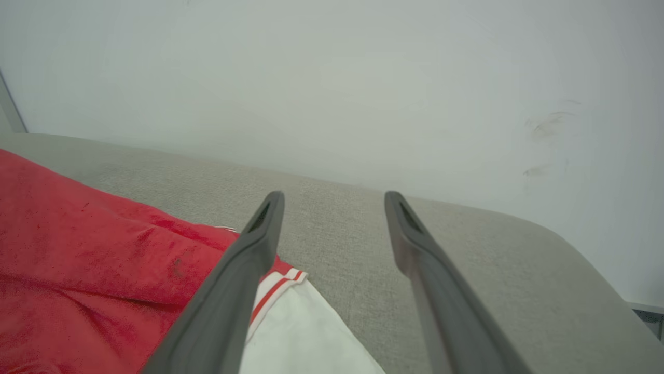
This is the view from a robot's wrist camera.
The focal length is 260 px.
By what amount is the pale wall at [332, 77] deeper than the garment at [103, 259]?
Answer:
Approximately 32.2 cm.
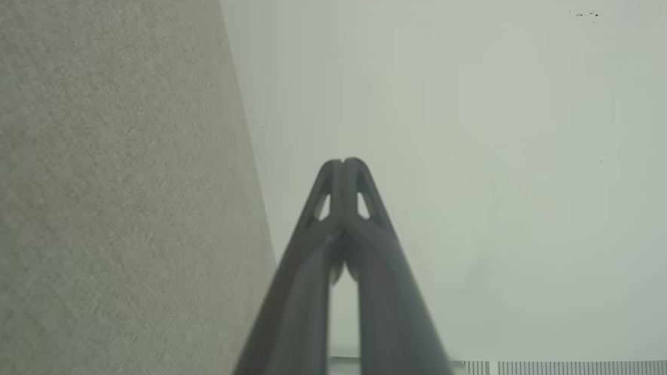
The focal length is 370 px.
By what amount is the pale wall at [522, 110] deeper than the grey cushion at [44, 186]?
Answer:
Approximately 46.8 cm.
